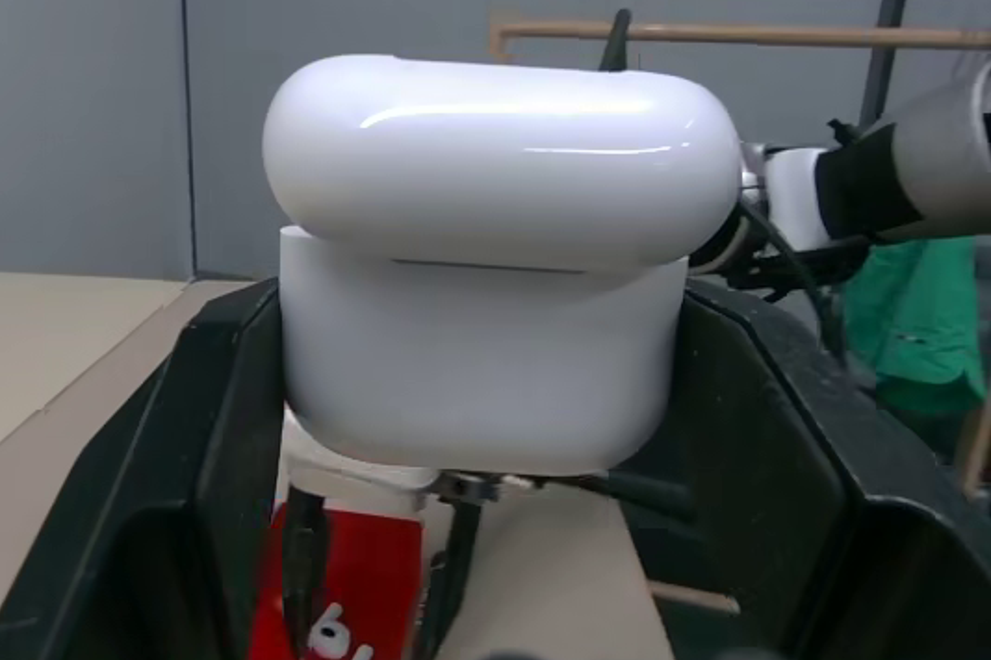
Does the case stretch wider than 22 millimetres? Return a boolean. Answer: true
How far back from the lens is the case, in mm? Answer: Close to 83 millimetres.
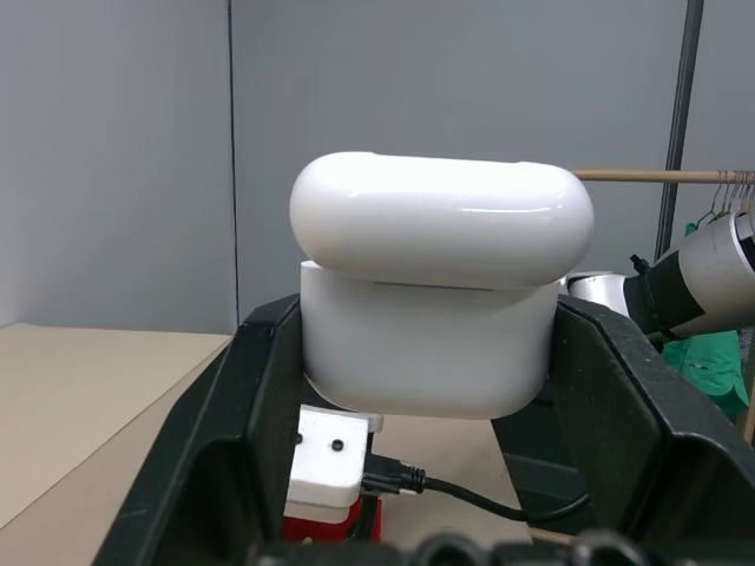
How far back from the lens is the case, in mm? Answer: Close to 86 millimetres.
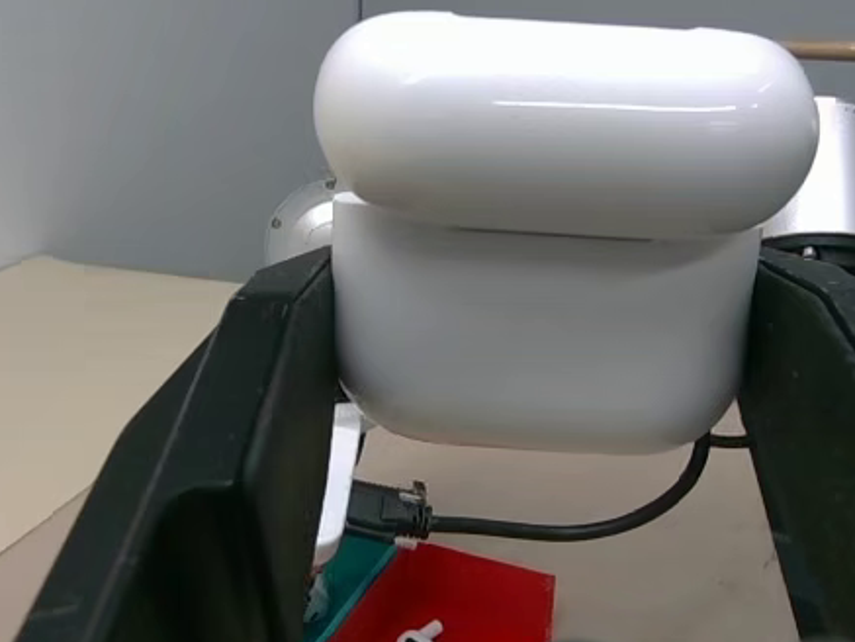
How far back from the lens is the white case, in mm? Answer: Close to 85 millimetres.
